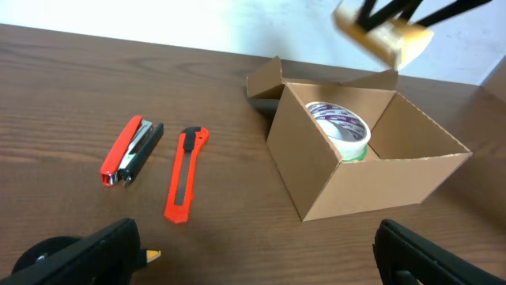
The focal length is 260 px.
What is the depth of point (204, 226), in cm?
25.5
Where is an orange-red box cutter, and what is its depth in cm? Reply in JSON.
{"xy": [194, 137], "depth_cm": 33.8}
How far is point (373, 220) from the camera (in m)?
0.312
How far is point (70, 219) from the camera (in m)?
0.230
